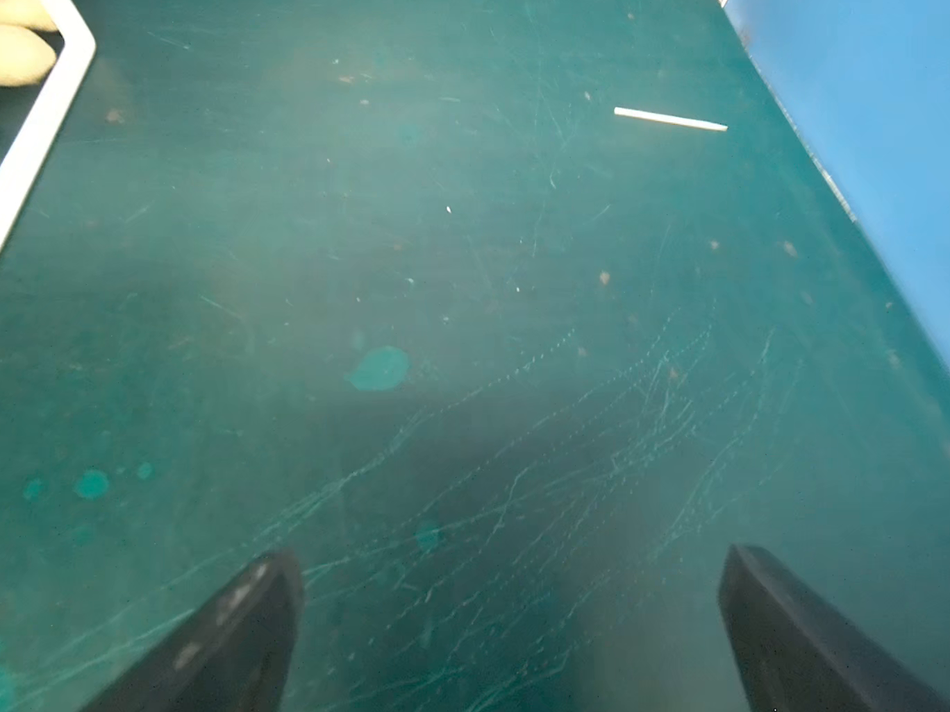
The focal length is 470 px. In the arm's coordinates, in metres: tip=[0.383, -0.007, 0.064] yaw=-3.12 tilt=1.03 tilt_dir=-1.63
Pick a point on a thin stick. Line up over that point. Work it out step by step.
Thin stick: at (667, 119)
Where the gripper would land: (483, 602)
Offset right in the image ≈ 0.094 m
Offset up in the image ≈ 0.218 m
Image right, in the arm's axes = (cos(yaw), sin(yaw)) = (cos(-3.12), sin(-3.12)) = (-1.000, -0.022)
Image up, in the arm's axes = (-sin(yaw), cos(yaw)) = (0.022, -1.000)
Move = offset right · image right + offset up · image up = 0.094 · (-1.000, -0.022) + 0.218 · (0.022, -1.000) = (-0.089, -0.220) m
Target = tip + move = (0.383, -0.007) + (-0.089, -0.220) = (0.294, -0.227) m
Length of the move = √((-0.089)² + (-0.220)²) = 0.237 m
Lined up already (within 0.02 m)? 0.237 ≥ 0.02, so no
